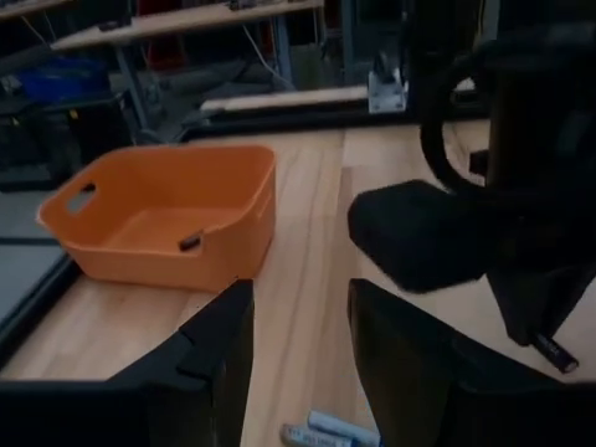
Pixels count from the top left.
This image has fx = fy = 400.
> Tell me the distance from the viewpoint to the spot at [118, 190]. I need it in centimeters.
43.0 cm.
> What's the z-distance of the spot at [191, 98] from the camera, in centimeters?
349.2 cm.
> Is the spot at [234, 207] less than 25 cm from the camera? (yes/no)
No.
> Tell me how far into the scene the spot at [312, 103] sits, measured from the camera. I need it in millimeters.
654 mm.
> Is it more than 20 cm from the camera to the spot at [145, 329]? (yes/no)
Yes.
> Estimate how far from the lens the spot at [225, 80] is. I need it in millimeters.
3589 mm.
